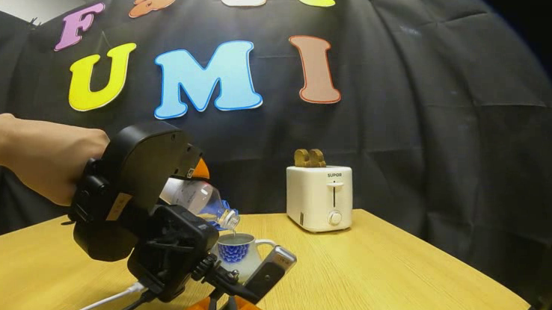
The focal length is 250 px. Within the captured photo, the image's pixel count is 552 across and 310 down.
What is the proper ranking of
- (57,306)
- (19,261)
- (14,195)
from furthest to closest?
1. (14,195)
2. (19,261)
3. (57,306)

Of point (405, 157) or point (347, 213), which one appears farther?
point (405, 157)

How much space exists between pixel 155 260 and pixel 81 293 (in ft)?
0.738

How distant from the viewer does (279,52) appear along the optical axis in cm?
80.1

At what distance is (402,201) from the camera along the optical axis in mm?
793

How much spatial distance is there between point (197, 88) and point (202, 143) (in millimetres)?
215

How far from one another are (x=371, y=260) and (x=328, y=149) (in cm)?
49.3

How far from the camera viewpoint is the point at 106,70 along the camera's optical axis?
2.307 feet

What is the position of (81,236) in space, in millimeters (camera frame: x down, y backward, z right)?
(61, -118, -135)

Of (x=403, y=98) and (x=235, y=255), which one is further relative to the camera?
(x=403, y=98)

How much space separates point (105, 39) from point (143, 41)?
0.661 feet

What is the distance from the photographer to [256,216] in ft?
2.406

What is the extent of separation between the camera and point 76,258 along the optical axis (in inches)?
12.23

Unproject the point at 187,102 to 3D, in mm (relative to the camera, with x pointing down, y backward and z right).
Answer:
(-205, -739, -280)

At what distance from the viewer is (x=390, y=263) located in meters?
0.343

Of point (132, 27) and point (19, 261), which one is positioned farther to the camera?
point (132, 27)

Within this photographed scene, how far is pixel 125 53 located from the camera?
2.377 feet

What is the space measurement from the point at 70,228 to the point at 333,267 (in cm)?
76.1

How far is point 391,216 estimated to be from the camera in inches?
31.31

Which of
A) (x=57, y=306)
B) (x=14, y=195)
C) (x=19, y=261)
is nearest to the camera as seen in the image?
(x=57, y=306)

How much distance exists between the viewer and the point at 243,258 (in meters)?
0.309

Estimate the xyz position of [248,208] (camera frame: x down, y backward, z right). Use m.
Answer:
(0.197, -0.752, -0.086)

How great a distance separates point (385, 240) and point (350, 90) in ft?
1.960
